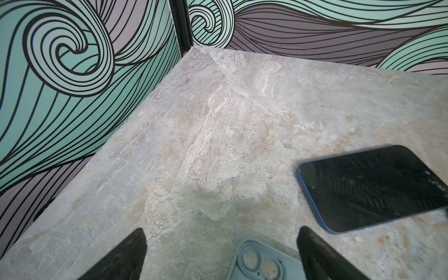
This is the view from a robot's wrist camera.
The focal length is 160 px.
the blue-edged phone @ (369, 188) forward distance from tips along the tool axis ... 3 in
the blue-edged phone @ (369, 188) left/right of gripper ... right
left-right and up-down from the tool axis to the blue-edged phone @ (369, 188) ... 6 in right and 1 in down
